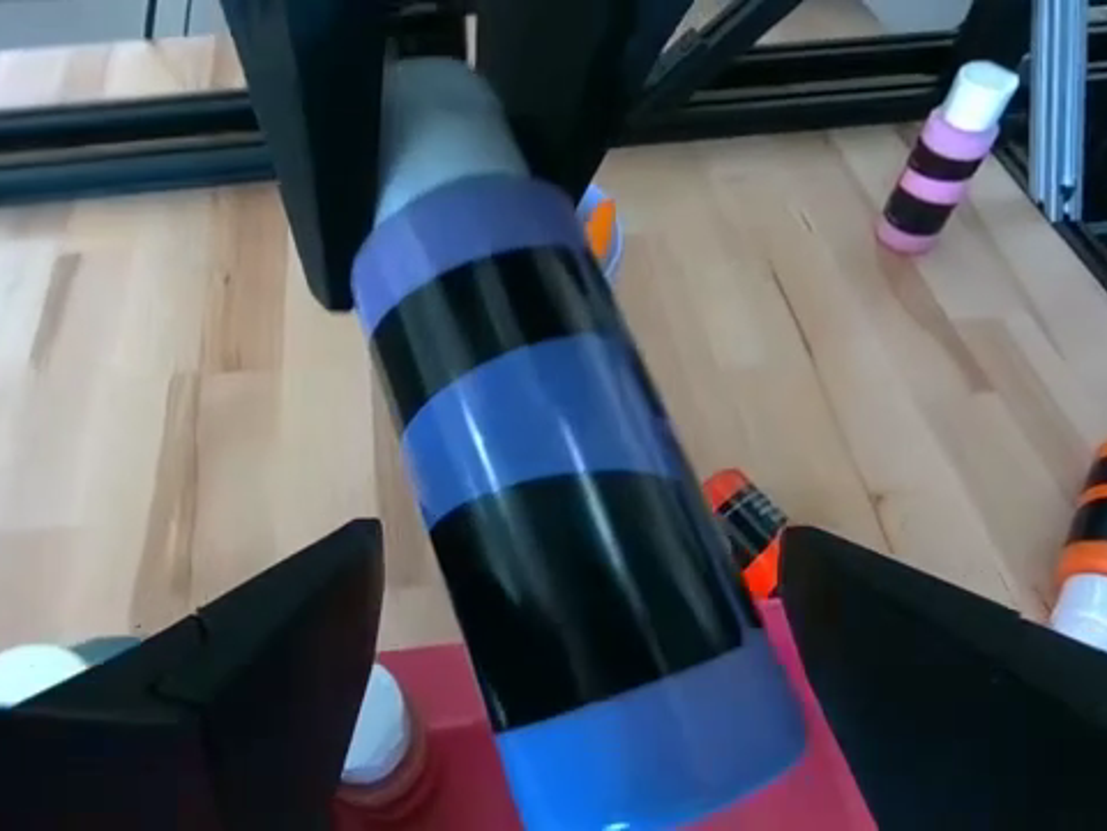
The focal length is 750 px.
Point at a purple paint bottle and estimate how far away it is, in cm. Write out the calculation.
Position in the image: (958, 137)
Edge pixels: (918, 143), (974, 171)
Span in the image = √((974 − 918)² + (171 − 143)²) = 63 px
Real span ≈ 3.1 cm
Depth = focal length × real span / span in the image = 750 × 3.1 / 63 = 36.9 cm
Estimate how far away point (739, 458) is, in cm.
34.8
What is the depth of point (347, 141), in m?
0.09
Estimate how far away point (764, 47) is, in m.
0.51
